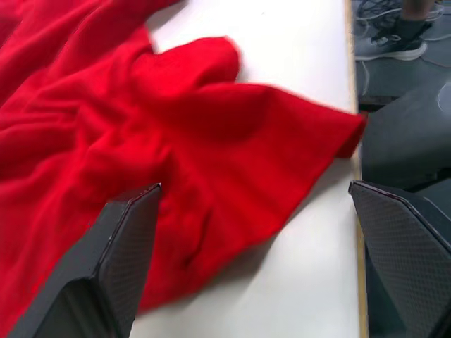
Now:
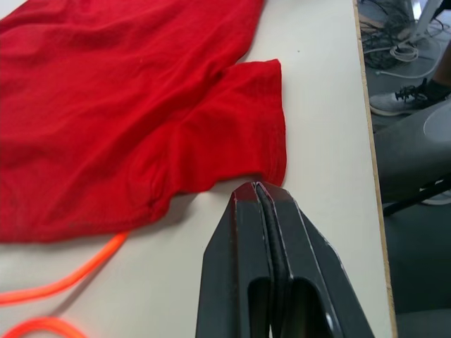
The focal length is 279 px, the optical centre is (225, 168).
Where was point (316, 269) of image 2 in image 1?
on the gripper
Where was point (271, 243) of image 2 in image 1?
on the gripper
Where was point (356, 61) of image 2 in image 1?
[326, 16]
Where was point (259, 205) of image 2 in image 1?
on the gripper
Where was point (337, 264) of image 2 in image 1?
on the gripper
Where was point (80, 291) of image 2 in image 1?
out of view
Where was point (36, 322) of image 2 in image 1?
out of view
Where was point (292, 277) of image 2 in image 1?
on the gripper
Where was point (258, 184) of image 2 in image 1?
on the gripper
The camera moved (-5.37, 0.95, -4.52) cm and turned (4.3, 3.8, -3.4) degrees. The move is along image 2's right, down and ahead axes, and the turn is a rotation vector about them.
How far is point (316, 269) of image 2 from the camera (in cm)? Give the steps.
Same point in image 1: it moves with the camera, so can't triangulate
Depth ≈ 5.8 cm
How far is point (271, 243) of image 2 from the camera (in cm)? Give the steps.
Same point in image 1: it moves with the camera, so can't triangulate
Depth ≈ 6.4 cm
